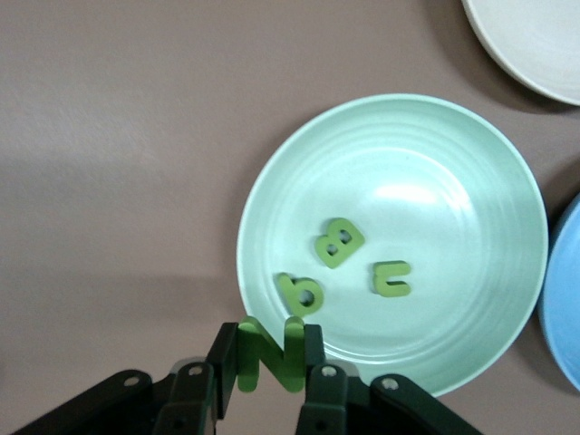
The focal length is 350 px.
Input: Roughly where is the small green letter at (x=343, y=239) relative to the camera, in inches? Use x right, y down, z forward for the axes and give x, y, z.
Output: 1.3, 0.5, 9.2
